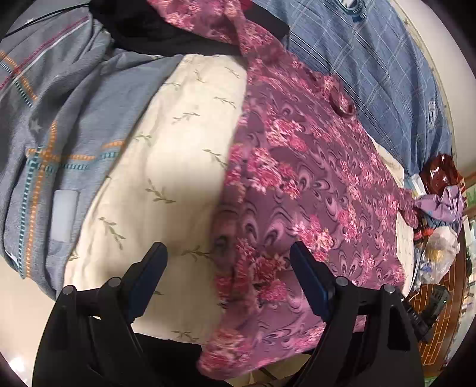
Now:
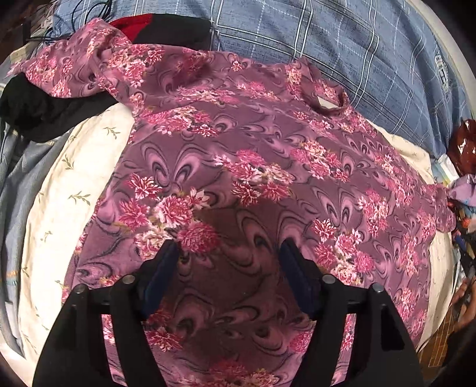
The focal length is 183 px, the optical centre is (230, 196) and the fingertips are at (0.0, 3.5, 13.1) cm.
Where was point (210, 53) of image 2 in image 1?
[283, 49]
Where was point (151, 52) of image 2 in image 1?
[267, 36]
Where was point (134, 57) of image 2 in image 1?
[257, 33]
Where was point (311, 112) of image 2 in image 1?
[332, 111]
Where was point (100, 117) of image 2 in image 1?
[211, 57]
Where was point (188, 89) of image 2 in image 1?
[270, 68]
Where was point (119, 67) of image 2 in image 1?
[247, 34]
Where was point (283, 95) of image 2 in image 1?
[317, 94]
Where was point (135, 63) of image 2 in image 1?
[256, 37]
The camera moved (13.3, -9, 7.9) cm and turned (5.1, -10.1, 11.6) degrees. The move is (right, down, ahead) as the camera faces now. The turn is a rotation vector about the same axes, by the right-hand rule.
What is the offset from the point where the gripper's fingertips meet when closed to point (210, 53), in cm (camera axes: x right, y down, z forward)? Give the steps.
In image 1: (283, 49)
Lens distortion: too large to triangulate
Depth ≈ 21.7 cm
Right of the camera ≈ -3.1 cm
Down from the camera ≈ -21.8 cm
From the fingertips = (right, down, depth) - fingertips = (-3.1, -21.8, 21.7) - (0.0, 3.5, 13.1) = (-3.1, -25.3, 8.6) cm
Is that point where the fingertips would close? no
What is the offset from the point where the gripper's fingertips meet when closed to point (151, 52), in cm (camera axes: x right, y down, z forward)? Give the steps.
In image 1: (267, 36)
Lens distortion: too large to triangulate
Depth ≈ 14.9 cm
Right of the camera ≈ -9.3 cm
Down from the camera ≈ -16.8 cm
From the fingertips = (right, down, depth) - fingertips = (-9.3, -16.8, 14.9) - (0.0, 3.5, 13.1) = (-9.3, -20.3, 1.8) cm
Is that point where the fingertips would close? no
